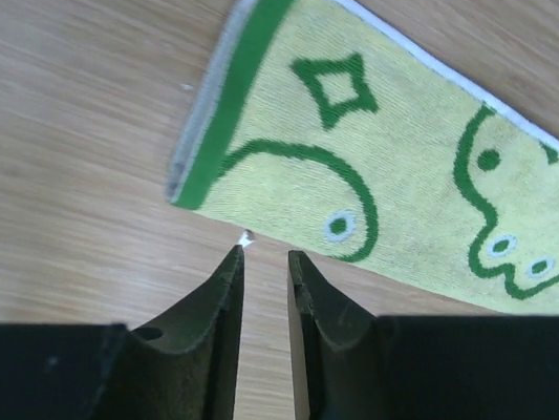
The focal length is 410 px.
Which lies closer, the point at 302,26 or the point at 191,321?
the point at 191,321

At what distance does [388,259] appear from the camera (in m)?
0.27

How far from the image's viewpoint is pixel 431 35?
18.9 centimetres

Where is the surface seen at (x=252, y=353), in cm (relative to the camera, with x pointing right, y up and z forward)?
(-2.1, -11.1, 32.0)

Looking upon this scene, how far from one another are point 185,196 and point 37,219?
9.2 centimetres

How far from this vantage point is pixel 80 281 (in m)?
0.26

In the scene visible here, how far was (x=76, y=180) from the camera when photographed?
21.2 centimetres

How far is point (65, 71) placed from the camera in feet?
0.59

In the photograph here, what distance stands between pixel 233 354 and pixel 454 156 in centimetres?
17.2

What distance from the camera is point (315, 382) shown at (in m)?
0.07

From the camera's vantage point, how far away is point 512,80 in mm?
206

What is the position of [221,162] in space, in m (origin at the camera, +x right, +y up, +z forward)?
(-0.027, 0.023, 0.196)

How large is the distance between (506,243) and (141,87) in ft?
0.79

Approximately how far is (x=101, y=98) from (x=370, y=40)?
0.413ft

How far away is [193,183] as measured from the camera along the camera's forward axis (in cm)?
19.6

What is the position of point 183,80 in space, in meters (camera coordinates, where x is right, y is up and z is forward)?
(-0.044, 0.060, 0.188)

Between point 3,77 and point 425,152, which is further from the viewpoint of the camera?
point 425,152

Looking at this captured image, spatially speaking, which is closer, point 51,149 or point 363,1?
point 363,1

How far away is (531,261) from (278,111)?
8.44 inches

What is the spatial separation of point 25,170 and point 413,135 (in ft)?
0.65

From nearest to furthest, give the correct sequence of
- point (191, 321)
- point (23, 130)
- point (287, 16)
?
point (191, 321) < point (287, 16) < point (23, 130)

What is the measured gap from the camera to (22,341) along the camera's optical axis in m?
0.03

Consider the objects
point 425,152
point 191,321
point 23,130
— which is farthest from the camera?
point 425,152
